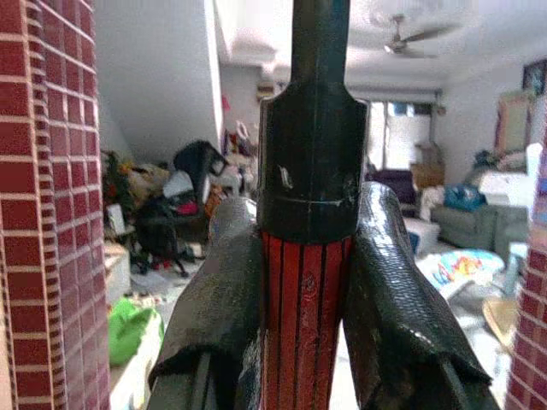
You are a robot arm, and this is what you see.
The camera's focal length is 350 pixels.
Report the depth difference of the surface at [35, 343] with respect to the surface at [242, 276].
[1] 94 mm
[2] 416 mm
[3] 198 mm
2

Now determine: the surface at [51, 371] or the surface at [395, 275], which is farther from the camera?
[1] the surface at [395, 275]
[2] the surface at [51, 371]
2

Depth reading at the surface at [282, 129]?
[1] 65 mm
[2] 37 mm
1

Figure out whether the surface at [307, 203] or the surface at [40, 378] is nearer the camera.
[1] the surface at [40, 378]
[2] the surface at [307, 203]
2

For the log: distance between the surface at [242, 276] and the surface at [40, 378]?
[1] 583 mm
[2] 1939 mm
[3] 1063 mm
1

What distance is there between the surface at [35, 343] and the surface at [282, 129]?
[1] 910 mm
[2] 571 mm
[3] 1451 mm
2

